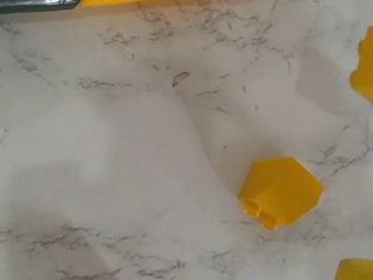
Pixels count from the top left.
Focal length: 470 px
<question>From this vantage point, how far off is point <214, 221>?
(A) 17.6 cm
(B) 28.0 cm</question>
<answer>B</answer>
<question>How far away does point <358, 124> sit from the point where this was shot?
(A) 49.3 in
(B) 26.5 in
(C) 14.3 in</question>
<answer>C</answer>
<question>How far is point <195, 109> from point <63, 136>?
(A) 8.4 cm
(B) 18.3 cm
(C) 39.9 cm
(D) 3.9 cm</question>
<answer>A</answer>
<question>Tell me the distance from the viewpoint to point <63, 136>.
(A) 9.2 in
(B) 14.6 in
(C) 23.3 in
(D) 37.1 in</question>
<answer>A</answer>
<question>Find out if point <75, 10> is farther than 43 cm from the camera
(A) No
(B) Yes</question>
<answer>A</answer>
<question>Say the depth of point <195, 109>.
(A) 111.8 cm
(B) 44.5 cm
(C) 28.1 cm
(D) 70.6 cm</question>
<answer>C</answer>
